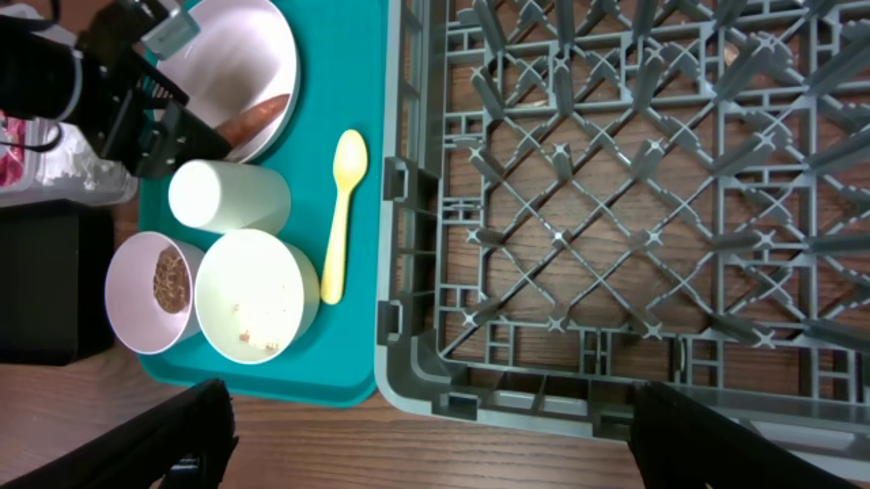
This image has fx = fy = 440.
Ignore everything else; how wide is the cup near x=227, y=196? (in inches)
2.3

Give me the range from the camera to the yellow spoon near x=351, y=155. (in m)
0.402

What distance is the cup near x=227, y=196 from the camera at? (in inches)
14.3

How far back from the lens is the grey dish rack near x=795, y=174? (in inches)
11.5

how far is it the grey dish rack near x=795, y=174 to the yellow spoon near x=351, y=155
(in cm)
33.7

